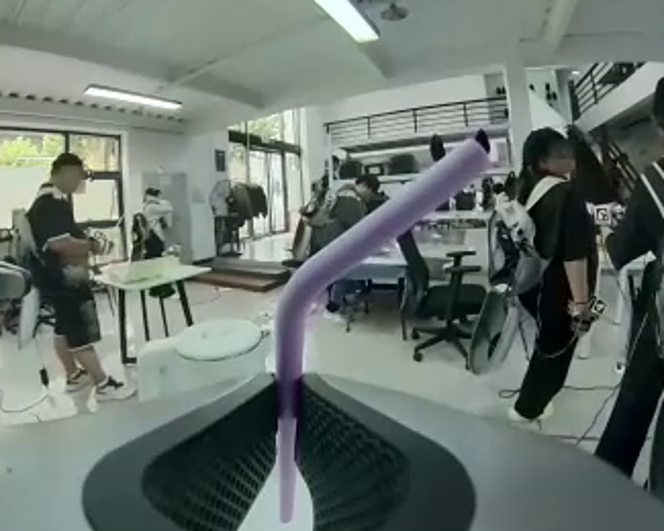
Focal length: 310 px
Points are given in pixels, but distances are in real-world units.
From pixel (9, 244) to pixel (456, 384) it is 5.02 metres.
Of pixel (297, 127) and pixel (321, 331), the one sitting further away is pixel (297, 127).
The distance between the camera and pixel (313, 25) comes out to 2.25 metres.
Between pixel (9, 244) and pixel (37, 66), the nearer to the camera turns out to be pixel (37, 66).
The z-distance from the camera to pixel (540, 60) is 2.55 metres.
